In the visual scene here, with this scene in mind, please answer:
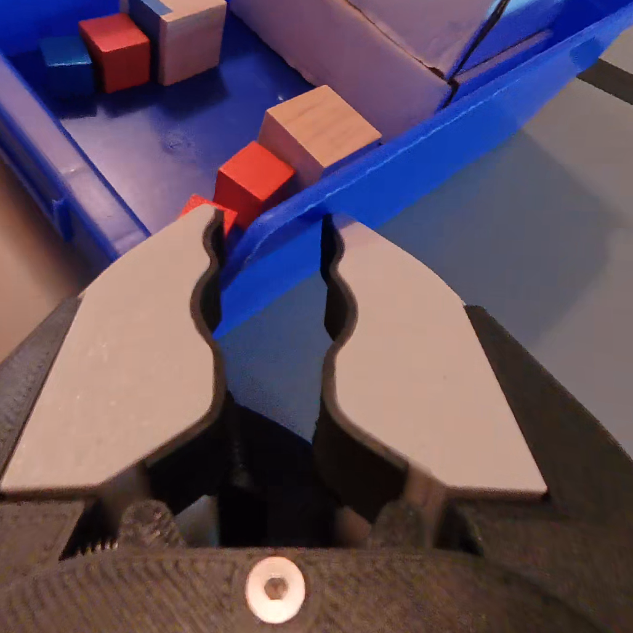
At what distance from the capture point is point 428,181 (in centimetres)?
21.6

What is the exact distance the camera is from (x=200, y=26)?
22.9 cm

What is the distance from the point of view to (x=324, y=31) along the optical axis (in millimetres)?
250

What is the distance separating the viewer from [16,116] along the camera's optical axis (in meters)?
0.15

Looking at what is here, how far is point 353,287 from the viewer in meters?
0.10

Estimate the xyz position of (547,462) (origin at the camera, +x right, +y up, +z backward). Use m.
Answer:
(0.030, -0.018, -0.073)

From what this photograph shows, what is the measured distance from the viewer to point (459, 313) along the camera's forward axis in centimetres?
9.6

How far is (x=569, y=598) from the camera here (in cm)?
6.1

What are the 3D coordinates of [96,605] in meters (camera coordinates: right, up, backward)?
(-0.022, -0.027, -0.052)

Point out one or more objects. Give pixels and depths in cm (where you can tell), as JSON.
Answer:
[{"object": "small blue cube", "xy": [67, 63], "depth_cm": 20.5}, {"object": "larger red cube", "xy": [253, 178], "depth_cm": 20.1}, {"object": "plain wooden cube", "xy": [318, 133], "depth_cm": 20.5}, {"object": "small red wooden cube", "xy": [197, 202]}]

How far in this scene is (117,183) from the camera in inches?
8.23
